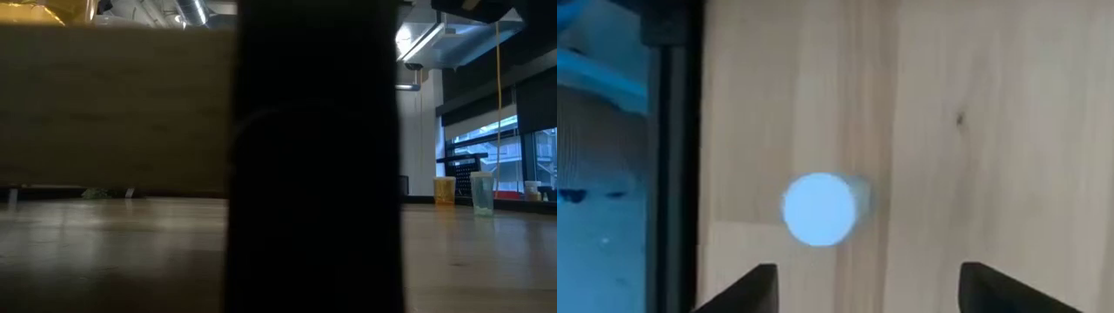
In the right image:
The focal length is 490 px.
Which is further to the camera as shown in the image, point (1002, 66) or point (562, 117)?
point (562, 117)

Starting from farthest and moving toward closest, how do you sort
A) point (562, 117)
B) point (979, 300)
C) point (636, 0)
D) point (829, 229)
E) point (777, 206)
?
point (562, 117) > point (777, 206) > point (636, 0) > point (829, 229) > point (979, 300)

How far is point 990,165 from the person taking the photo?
21.8 centimetres

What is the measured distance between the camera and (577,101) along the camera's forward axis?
23.49 inches

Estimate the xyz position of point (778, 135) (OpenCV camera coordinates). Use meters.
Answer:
(-0.028, -0.010, 0.240)

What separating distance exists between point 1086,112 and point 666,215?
203mm

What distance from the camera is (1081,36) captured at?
0.689ft

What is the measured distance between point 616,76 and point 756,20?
28.21 inches

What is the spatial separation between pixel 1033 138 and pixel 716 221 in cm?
15.6

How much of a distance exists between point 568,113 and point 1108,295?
0.583m

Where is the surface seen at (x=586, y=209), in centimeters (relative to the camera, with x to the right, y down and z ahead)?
(-55.6, 11.9, 107.6)

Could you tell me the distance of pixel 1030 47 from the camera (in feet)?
0.704

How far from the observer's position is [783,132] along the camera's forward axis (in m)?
0.240

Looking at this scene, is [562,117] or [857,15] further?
[562,117]

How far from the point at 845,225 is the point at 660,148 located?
125 millimetres

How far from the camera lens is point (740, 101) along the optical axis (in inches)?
9.64

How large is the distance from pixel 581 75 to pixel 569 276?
511 millimetres

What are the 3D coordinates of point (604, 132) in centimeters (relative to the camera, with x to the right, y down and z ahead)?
(-28.7, -3.0, 60.7)

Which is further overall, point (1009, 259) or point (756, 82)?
point (756, 82)

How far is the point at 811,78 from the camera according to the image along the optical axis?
0.236m

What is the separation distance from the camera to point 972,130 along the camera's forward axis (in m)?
0.220

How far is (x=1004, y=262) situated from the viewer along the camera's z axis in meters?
0.216

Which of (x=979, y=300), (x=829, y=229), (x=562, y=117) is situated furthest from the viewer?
(x=562, y=117)
